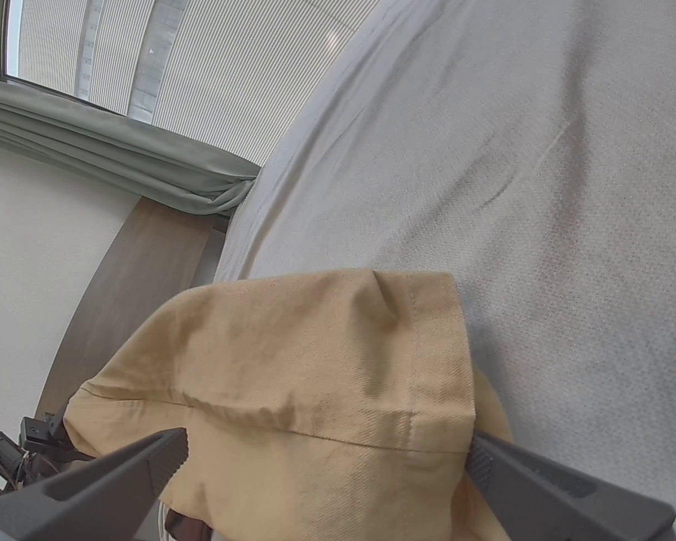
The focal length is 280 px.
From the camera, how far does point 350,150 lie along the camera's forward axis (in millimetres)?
360

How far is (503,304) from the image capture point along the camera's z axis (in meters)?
0.123

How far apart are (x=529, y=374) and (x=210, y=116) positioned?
1.406 metres

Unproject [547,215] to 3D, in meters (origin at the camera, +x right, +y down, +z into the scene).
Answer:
(0.098, -0.027, 0.115)

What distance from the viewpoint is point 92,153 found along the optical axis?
97.4 centimetres

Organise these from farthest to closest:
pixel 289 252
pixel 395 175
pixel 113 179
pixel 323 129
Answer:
pixel 113 179 > pixel 323 129 > pixel 289 252 > pixel 395 175

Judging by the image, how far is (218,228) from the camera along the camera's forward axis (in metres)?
1.370

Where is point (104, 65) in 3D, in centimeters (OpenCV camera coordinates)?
(-100.0, -92.5, 85.6)

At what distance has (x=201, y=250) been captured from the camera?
4.006ft

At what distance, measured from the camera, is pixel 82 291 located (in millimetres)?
864

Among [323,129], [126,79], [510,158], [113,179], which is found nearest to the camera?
[510,158]

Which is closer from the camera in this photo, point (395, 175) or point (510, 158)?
point (510, 158)

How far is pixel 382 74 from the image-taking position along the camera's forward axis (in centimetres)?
37.3

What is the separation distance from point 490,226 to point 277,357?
12.7cm

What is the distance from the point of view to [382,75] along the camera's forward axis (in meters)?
0.369

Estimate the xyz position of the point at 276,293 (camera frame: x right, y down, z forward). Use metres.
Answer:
(-0.029, 0.011, 0.132)

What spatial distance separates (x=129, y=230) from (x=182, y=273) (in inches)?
12.76

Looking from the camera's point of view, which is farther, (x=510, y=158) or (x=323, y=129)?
(x=323, y=129)

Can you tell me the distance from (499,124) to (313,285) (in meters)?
0.154

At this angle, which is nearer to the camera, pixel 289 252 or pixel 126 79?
pixel 289 252

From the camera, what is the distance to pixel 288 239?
1.431 feet

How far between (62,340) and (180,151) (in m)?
0.897
